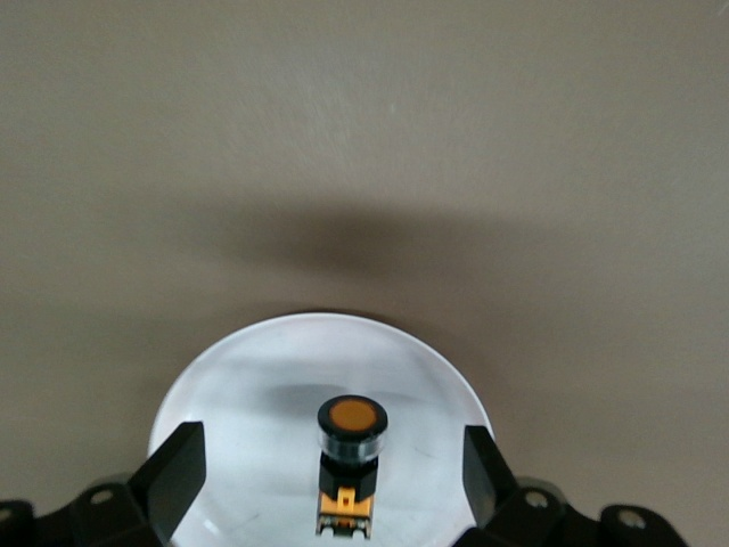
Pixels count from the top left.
[INFO] sideways move to the switch (cm; use signs: + is right): 0.4
[INFO] end effector tip to the plate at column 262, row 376 distance (cm): 8.4
[INFO] fingertip plane to the switch (cm): 3.8
